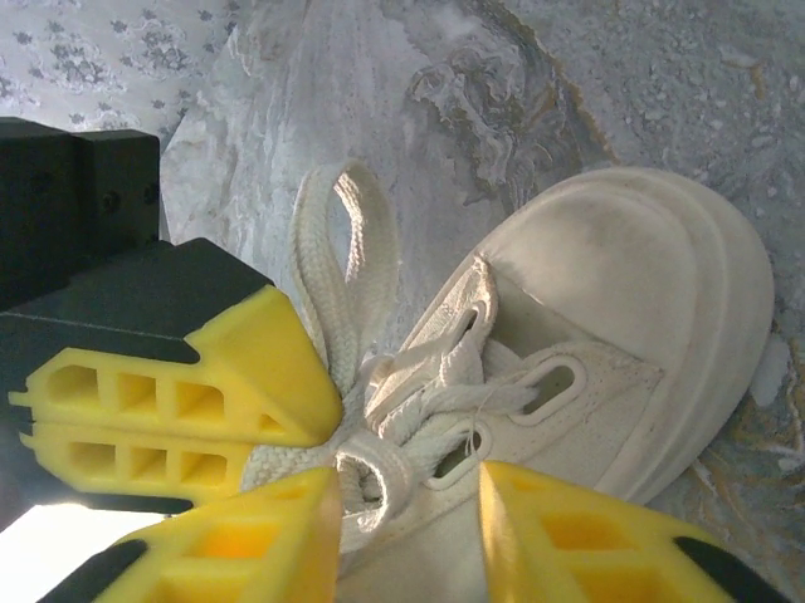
**The shoe at <585, 352> sits on which side of the fingers, left or right?**
That's right.

**What's the along-axis gap between the gripper tips and the shoe at <585, 352>? Use inches.**
1.6 inches.

